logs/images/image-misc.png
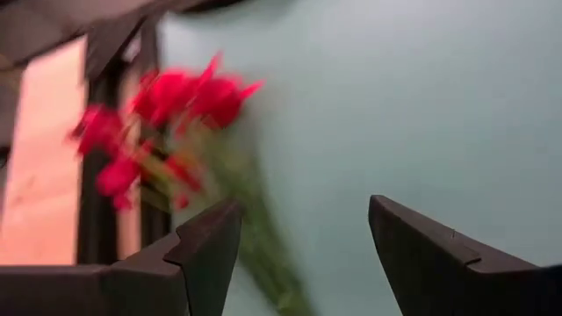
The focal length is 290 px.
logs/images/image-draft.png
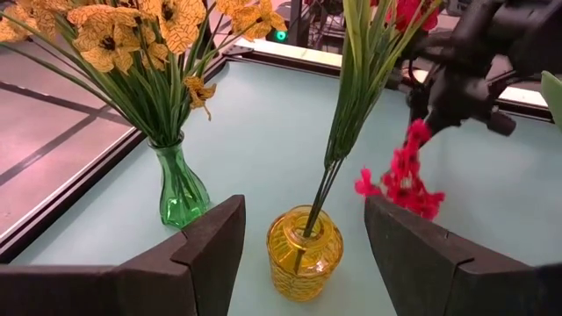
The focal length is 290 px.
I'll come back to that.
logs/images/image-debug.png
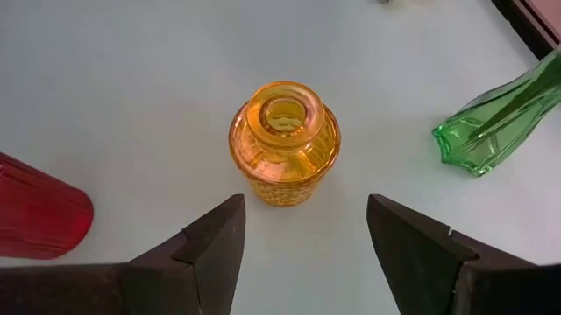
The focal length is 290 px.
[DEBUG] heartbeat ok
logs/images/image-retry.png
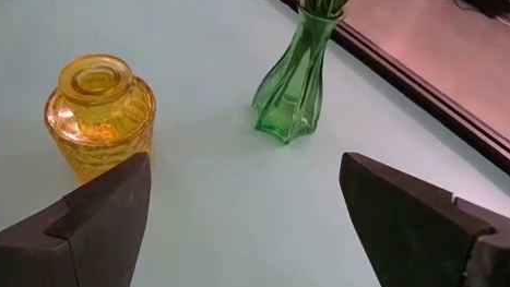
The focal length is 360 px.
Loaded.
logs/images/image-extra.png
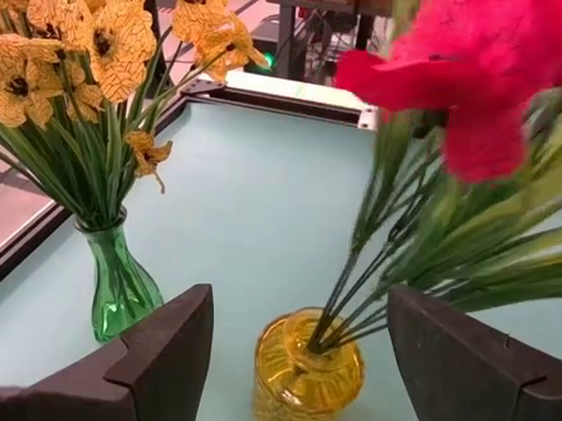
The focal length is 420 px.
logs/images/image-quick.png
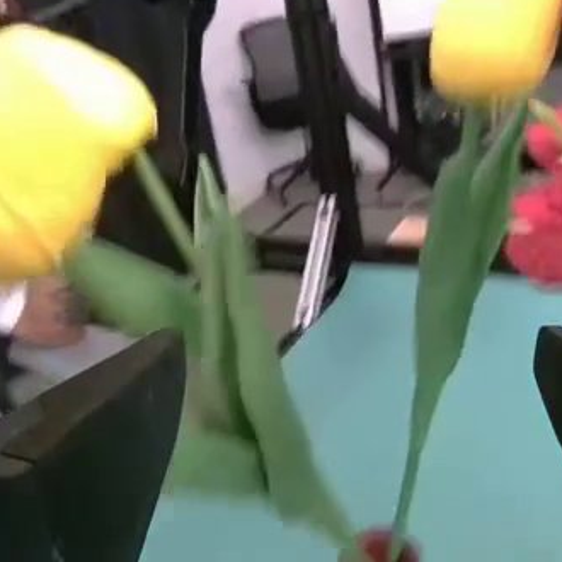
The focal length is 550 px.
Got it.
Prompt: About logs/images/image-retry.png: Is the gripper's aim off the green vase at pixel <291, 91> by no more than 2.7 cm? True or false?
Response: False

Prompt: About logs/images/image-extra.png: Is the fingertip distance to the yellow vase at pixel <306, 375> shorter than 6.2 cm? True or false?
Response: False

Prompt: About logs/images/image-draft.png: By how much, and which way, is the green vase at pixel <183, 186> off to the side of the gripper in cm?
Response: 12.6 to the left

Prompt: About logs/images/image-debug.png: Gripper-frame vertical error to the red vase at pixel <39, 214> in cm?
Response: 4.5 down

